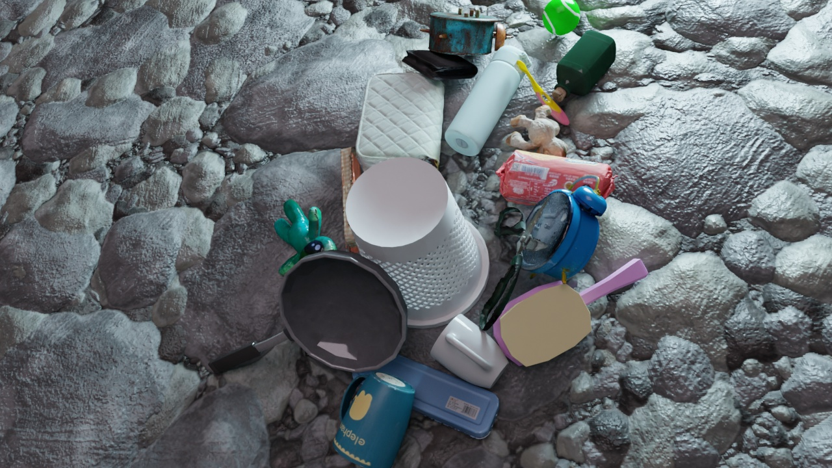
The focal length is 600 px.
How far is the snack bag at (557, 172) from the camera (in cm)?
90.1
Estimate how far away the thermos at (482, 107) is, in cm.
101.0
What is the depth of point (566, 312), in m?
0.781
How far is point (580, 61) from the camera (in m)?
0.969
